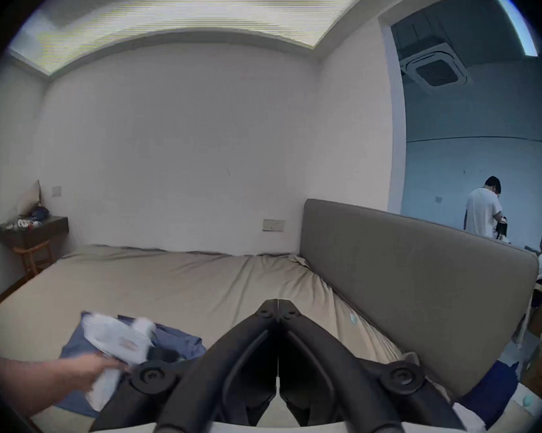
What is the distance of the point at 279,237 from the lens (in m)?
1.48

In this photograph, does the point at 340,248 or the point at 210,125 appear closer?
the point at 340,248

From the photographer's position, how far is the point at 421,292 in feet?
1.46

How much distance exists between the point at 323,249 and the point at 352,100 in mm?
1257

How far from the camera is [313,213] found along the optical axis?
4.398 feet

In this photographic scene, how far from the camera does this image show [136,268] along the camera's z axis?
3.073 feet

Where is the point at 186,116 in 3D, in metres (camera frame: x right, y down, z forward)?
(-0.662, -0.793, 1.199)

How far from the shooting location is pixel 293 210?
1.46 metres

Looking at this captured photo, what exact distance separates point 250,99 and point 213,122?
0.33m

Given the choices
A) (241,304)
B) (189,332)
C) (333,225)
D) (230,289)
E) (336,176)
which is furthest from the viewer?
(336,176)

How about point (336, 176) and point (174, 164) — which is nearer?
point (174, 164)

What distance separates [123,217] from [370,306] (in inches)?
73.69

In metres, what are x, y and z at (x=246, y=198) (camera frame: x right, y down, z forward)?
(-0.191, -0.136, 1.388)

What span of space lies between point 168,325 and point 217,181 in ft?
3.41

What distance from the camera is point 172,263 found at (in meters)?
1.12

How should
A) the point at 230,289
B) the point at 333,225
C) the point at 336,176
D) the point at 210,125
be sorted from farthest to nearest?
1. the point at 336,176
2. the point at 210,125
3. the point at 333,225
4. the point at 230,289

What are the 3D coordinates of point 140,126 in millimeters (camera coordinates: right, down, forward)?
(-1080, -762, 1142)

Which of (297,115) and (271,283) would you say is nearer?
(271,283)

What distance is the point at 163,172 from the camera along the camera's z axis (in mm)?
1252

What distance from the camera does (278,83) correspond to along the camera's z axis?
4.068 ft

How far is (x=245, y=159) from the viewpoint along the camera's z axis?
1.33 metres

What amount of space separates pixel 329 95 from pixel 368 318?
1.65 metres

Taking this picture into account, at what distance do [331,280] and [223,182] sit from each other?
1029 millimetres
